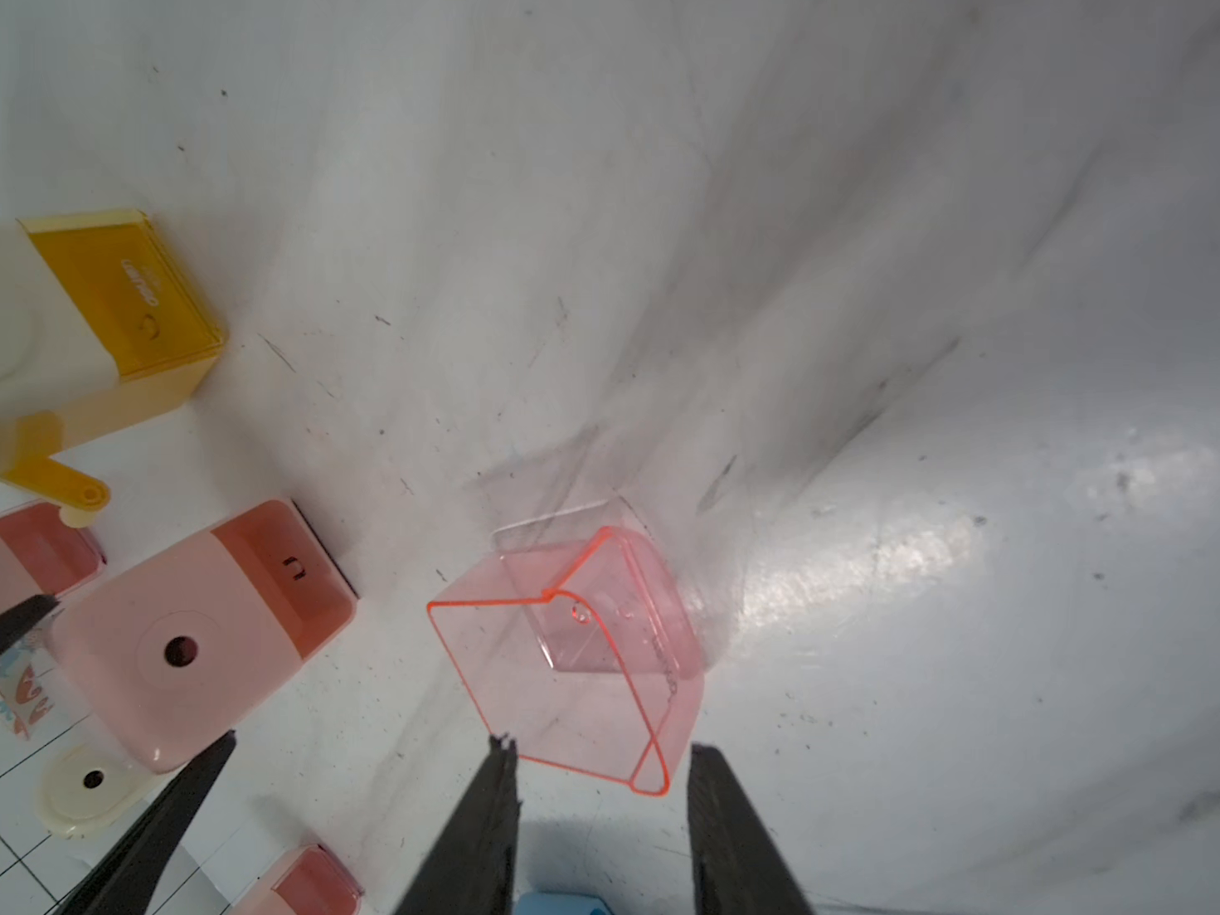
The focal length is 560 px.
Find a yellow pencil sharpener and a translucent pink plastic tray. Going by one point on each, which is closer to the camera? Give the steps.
Yellow pencil sharpener: pixel (14, 339), depth ≈ 14.4 cm
Translucent pink plastic tray: pixel (561, 625), depth ≈ 17.2 cm
Compare the depths: 14.4 < 17.2
Closer: yellow pencil sharpener
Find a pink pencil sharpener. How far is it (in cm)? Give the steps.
Position in the image: (196, 633)
Opposite edges: (155, 555), (260, 701)
Span in pixels = √((260 − 155)² + (701 − 555)²) = 180 px
True span ≈ 5.3 cm
Distance from the camera = focal length × true span / span in pixels = 560 × 5.3 / 180 = 16.5 cm
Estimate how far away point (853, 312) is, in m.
0.10
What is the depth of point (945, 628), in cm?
11.6
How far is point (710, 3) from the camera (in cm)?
9.2
